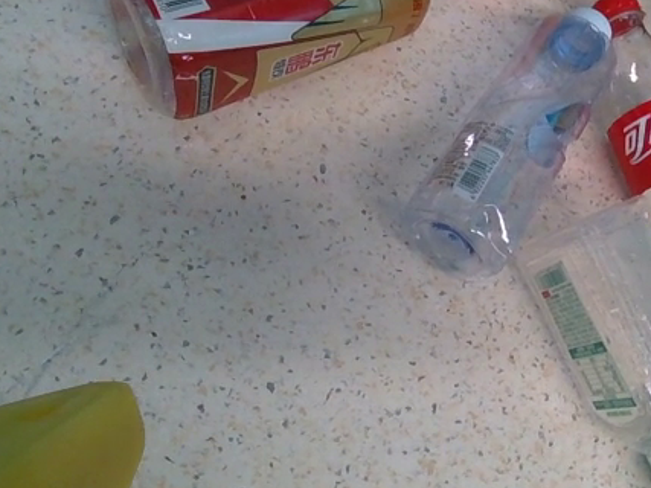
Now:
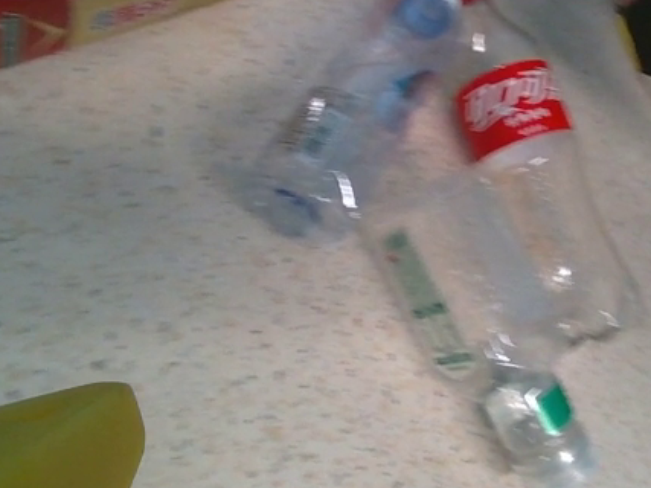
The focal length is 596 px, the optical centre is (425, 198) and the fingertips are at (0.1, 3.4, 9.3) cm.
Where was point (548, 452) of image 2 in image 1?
out of view
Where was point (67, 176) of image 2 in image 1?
[248, 210]
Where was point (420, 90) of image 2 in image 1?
[573, 123]
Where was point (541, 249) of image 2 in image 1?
out of view
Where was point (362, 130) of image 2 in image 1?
[514, 164]
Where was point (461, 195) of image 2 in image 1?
[618, 231]
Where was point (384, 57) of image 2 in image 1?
[535, 91]
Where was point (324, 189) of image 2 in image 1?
[477, 223]
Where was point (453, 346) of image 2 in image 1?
[613, 390]
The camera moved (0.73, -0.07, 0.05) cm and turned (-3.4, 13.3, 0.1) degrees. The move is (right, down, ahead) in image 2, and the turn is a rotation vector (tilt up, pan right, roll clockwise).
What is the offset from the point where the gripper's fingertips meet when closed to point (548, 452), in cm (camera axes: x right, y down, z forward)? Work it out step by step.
Same point in image 1: out of view, so can't triangulate
Estimated depth ~ 28.2 cm
Right of the camera = (x - centre x) * depth / focal length = (548 - 425) * 28.2 / 596 = 5.8 cm
Down from the camera = (y - centre y) * depth / focal length = (452 - 198) * 28.2 / 596 = 12.0 cm
Offset = (right, down, depth) - fingertips = (5.8, 12.0, 28.2) - (0.1, 3.4, 9.3) = (5.7, 8.6, 18.9) cm
Between the fingers? no
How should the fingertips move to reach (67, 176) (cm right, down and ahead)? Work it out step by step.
Same point in image 1: (248, 210)
Lens distortion: small, but the shift is too small to rely on once the turn is undone
Estimated depth ~ 24.6 cm
Right of the camera ~ -14.9 cm
Down from the camera ~ -1.0 cm
Offset = (right, down, depth) - fingertips = (-14.9, -1.0, 24.6) - (0.1, 3.4, 9.3) = (-15.0, -4.4, 15.3) cm
Between the fingers? no
